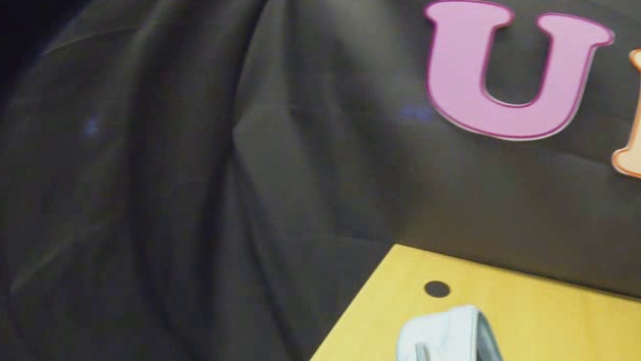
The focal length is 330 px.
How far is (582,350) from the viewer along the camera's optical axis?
33.8 cm

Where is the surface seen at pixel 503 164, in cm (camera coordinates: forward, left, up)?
(52.5, -32.3, 4.5)

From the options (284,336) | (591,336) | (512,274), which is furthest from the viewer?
(284,336)

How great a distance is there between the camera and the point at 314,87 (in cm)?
67.0

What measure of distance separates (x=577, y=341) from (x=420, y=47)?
67.6cm

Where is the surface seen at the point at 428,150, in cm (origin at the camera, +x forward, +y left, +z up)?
(59.6, -19.9, 6.9)

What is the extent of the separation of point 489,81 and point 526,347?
1.732 feet

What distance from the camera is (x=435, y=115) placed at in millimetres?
568

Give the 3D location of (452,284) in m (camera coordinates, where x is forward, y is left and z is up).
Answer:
(0.575, -0.259, -0.232)

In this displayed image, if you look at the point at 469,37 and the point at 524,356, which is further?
the point at 469,37

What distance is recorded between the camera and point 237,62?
0.678 meters

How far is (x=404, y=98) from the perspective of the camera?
0.587 meters

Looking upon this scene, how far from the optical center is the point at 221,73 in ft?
2.141

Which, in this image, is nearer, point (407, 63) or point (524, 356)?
point (524, 356)

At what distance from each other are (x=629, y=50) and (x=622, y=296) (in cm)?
61.6

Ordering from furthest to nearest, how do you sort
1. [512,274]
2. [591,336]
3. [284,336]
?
1. [284,336]
2. [512,274]
3. [591,336]

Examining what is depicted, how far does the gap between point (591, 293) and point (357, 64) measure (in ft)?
2.431

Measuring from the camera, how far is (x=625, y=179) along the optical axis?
1.312 ft

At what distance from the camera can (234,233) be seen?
76.3 cm

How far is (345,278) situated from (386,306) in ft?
0.922

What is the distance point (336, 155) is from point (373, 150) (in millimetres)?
85

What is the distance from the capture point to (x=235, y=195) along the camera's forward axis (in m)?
0.758

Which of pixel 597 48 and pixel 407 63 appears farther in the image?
pixel 407 63
